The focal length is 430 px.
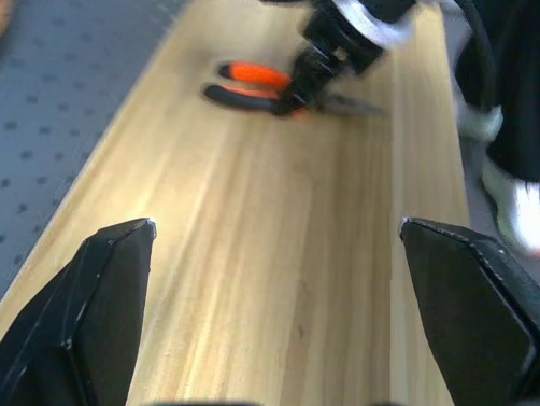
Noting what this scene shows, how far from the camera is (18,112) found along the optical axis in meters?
0.232

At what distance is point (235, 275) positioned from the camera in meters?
0.271

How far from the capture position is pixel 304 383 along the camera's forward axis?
0.234 m

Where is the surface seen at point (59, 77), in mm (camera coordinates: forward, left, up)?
(265, 136, 82)

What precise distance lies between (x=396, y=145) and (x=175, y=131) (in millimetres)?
182

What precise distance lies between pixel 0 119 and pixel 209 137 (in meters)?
0.159

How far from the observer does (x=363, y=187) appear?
32.3 cm

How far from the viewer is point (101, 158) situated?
320 millimetres

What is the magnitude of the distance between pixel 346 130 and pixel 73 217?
225 mm

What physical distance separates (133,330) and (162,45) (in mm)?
390

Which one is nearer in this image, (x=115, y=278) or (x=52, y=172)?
(x=115, y=278)

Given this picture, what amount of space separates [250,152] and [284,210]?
0.062 meters

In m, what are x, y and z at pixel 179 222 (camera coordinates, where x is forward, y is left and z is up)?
(0.292, 0.063, -0.013)

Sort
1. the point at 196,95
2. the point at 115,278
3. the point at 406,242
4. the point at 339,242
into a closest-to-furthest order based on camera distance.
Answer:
the point at 115,278 → the point at 406,242 → the point at 339,242 → the point at 196,95

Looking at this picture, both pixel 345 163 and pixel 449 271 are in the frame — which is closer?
pixel 449 271

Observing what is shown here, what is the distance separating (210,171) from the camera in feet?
1.060

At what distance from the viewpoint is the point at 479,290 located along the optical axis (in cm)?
7.5

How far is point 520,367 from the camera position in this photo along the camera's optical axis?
0.217 ft

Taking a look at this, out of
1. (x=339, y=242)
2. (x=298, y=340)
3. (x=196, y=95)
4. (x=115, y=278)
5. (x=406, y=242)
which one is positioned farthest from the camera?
(x=196, y=95)

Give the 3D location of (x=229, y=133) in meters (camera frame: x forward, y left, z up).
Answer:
(0.351, 0.034, 0.058)

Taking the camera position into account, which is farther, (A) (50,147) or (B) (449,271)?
(A) (50,147)

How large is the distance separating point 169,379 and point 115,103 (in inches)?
8.80

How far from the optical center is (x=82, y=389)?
6.3 cm
